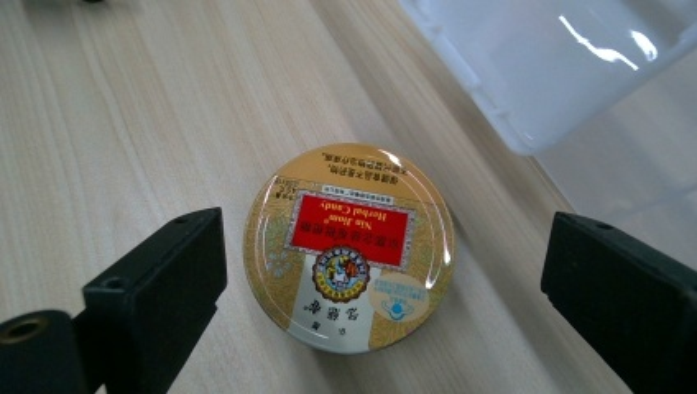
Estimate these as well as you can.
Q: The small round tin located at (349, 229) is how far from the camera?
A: Relative to the camera, the small round tin located at (349, 229) sits at a depth of 12.0 cm.
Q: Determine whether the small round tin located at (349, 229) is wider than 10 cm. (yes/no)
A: No.
